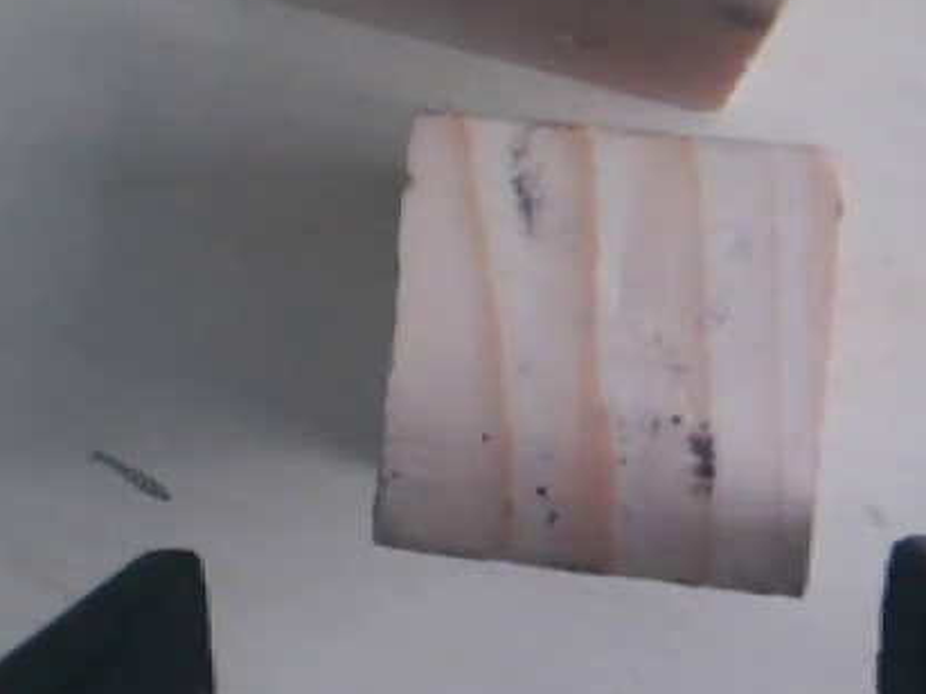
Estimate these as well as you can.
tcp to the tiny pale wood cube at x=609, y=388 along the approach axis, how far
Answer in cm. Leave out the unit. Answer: 1.3
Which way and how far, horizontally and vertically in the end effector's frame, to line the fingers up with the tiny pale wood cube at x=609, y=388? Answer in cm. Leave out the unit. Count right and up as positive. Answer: [0.7, 2.2]
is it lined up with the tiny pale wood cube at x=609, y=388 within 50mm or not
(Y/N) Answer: Y
